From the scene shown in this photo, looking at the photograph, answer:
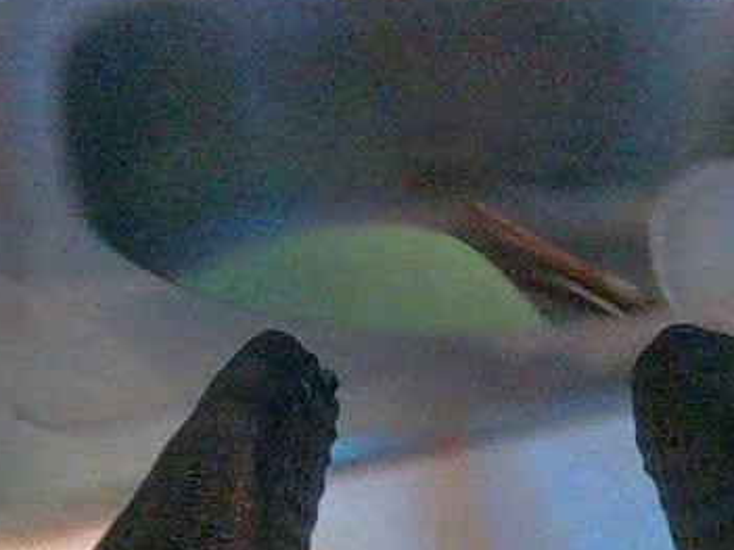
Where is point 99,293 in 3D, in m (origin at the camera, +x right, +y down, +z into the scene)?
(-0.069, 0.005, 0.223)

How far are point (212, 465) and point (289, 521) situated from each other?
0.012 m

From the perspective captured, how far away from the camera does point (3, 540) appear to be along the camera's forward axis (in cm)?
15.4

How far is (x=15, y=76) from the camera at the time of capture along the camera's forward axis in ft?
1.129

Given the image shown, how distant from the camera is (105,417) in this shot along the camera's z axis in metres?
0.182

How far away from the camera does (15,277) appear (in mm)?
226

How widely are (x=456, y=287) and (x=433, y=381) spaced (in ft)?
0.956

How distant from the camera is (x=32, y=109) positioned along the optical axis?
320 millimetres

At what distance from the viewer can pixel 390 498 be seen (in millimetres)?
171

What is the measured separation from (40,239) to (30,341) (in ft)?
0.161

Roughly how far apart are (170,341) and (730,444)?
154 mm

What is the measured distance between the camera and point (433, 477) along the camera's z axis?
0.578 ft

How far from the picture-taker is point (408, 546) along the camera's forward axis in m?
0.161

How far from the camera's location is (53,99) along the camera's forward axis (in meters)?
0.333

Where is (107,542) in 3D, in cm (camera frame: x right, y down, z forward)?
(-2.1, 2.2, 6.9)

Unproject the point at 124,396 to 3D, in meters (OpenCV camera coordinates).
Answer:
(-0.053, 0.027, 0.189)

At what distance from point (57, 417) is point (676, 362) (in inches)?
5.30
